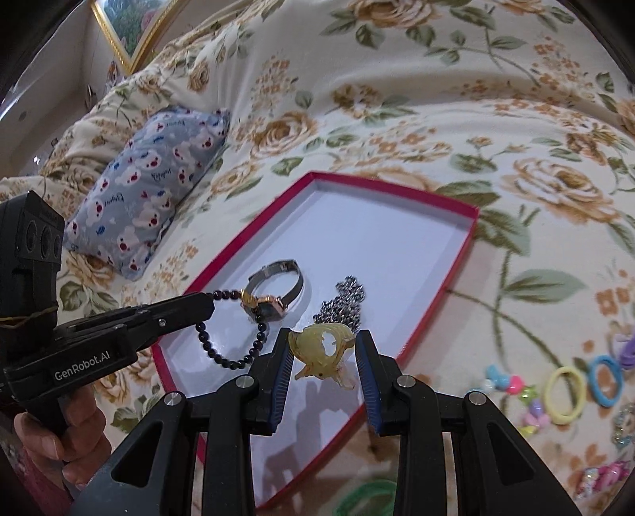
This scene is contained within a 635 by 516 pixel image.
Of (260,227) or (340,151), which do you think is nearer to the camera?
(260,227)

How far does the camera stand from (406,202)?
9.05 inches

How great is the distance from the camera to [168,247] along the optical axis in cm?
47.3

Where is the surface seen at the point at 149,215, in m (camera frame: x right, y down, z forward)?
(-0.428, -0.141, 0.485)

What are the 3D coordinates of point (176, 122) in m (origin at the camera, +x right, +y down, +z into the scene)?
(-0.428, -0.442, 0.524)

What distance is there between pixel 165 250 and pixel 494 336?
0.587 metres

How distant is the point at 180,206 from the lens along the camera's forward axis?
1.935 feet

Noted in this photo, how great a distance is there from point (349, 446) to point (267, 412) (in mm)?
92

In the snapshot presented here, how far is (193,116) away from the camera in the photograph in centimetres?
57.2

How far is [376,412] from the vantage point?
72 mm

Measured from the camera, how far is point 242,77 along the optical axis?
475 mm

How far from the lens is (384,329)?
17.1cm

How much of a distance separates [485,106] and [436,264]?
36.3 centimetres

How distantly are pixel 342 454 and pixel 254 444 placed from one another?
6.9 cm

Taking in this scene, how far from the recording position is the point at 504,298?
0.477 feet

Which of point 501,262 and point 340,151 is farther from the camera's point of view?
point 340,151

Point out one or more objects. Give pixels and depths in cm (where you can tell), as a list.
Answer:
- green ring (365, 495)
- dark bead bracelet (234, 349)
- blue bear-print pillow (146, 186): 46.9 cm
- wristwatch (277, 289)
